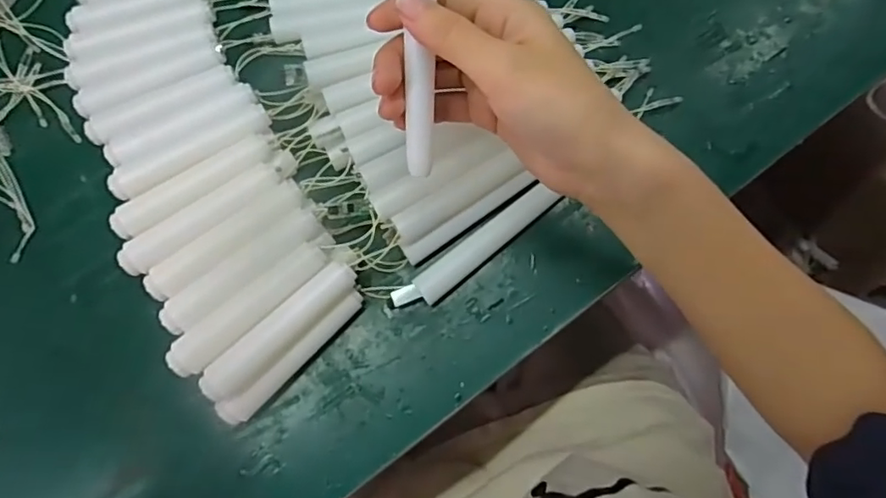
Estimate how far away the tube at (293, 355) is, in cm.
30.5
